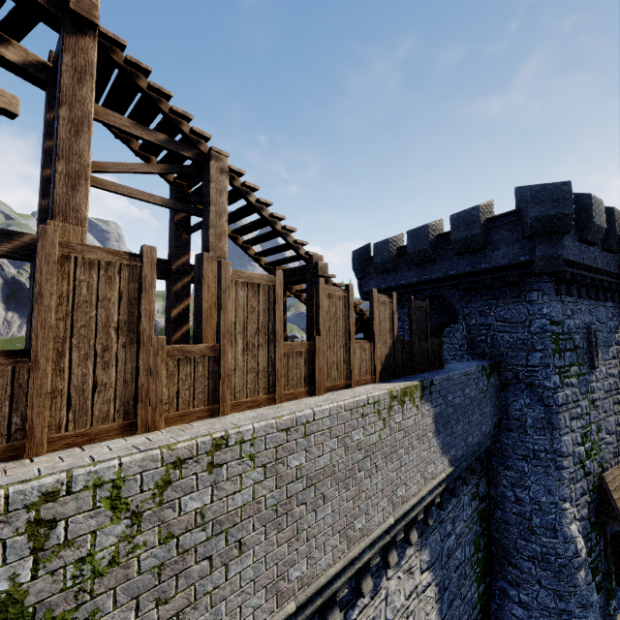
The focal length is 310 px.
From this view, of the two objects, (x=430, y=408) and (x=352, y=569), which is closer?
(x=352, y=569)

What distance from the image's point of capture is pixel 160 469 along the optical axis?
123 inches

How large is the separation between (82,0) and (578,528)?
18.5m

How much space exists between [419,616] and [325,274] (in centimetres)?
881

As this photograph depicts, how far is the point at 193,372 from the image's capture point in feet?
13.5

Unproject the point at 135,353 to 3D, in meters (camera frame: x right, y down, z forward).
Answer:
(-2.03, 0.50, 3.60)

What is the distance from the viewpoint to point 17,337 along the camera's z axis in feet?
220

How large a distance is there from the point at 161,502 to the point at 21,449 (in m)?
1.36

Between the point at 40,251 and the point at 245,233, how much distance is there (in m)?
4.59

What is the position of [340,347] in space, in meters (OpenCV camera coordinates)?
(0.63, 0.77, 6.36)

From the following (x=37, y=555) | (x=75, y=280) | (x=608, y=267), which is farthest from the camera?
(x=608, y=267)

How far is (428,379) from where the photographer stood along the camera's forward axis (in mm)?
7898

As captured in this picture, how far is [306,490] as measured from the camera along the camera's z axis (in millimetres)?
4551

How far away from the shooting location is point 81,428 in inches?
126

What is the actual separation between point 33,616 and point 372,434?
481 cm

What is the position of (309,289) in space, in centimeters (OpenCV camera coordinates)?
(-1, -47, 698)

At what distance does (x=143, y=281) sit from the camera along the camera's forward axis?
145 inches

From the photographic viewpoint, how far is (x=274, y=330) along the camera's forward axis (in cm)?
514

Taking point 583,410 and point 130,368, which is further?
point 583,410

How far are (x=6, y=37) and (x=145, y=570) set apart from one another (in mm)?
7157

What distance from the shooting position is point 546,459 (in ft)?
37.0

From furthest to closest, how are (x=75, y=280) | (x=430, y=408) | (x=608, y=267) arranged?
(x=608, y=267) > (x=430, y=408) > (x=75, y=280)
